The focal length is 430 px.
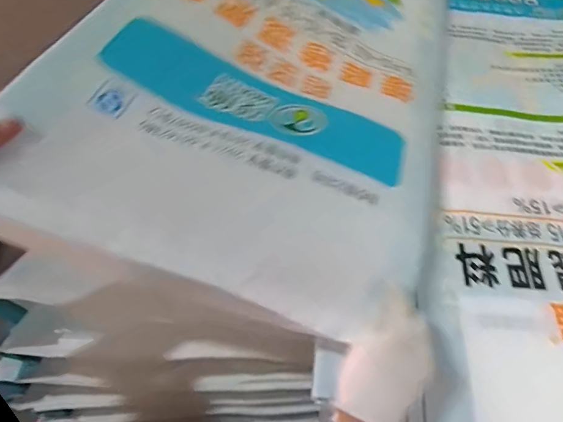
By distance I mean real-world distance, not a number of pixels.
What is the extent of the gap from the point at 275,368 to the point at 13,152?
38.7cm

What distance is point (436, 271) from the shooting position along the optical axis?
18.41 inches

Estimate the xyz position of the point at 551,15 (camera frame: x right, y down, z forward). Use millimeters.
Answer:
(546, -396, 770)

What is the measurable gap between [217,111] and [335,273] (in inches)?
9.05

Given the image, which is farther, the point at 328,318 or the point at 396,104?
the point at 396,104

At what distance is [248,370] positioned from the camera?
0.588m

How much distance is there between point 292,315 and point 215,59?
0.329m

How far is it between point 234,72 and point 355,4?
0.286m

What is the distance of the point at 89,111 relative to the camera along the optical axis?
0.454 m

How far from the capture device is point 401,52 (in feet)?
2.171

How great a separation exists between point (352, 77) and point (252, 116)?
0.170 metres

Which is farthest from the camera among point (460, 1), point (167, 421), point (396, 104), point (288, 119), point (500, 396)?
point (460, 1)

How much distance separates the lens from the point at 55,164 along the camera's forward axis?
42.3 cm

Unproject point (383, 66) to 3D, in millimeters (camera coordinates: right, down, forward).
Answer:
(157, -223, 627)

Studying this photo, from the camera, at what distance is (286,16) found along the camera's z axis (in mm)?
599

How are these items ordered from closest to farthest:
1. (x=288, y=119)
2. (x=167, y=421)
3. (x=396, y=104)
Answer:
1. (x=288, y=119)
2. (x=396, y=104)
3. (x=167, y=421)

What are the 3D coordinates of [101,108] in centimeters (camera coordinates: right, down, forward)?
(-18.0, -10.6, 45.9)

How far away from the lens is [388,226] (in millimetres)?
471

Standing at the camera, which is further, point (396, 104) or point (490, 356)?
point (396, 104)

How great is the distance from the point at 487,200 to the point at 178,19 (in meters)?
0.464

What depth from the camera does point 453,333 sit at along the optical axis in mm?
439

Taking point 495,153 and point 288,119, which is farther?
point 495,153

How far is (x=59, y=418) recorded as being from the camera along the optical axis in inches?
25.15
